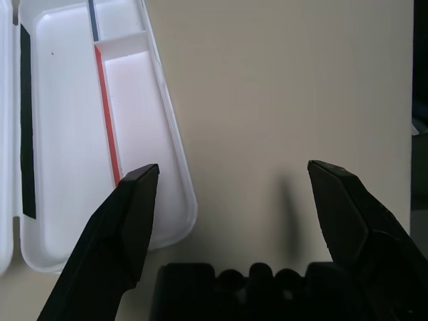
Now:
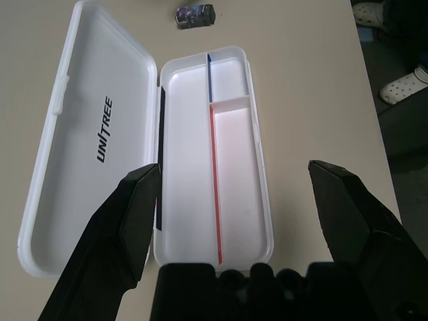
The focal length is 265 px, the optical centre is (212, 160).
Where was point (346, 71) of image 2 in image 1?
[394, 74]
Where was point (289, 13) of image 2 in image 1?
out of view
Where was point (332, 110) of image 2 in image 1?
[366, 116]
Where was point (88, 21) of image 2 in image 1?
out of view
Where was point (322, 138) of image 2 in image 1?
[345, 146]
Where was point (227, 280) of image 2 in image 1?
on the gripper
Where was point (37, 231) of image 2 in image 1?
out of view
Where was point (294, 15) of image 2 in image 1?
out of view
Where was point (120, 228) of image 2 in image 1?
on the gripper
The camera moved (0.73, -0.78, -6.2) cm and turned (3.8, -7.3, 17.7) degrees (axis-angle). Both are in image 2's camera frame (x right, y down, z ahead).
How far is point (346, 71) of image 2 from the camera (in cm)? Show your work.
Same point in image 1: (394, 74)
Lens distortion: small
With the camera's turn undone = (394, 74) rotated by (-3.8, 7.3, -17.7) degrees = (406, 26)
Disparity in x = 406 - 346 = 60 px
Pixels from centre = 406 - 212 = 194 px
Depth = (focal length * move right - pixels from centre * move ahead) / disparity = (265 * 0.73 - 194 * (-6.2)) / 60 = (193.45 - (-1202.8)) / 60 = 1396.25 / 60 = 23.3 cm
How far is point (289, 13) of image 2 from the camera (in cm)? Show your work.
Same point in image 1: out of view, so can't triangulate
Depth ~ 27.0 cm
